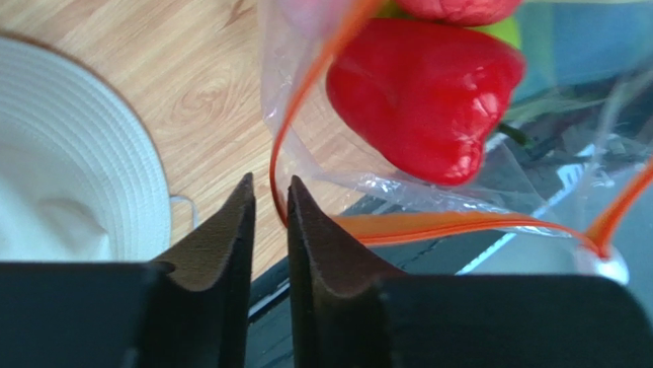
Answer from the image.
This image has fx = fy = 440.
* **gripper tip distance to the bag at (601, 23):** 10.9 inches
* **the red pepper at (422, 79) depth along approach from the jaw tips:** 2.2 inches
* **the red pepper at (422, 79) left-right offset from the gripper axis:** right: 2.5 inches
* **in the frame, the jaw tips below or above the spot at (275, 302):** above
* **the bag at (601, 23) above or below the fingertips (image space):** above
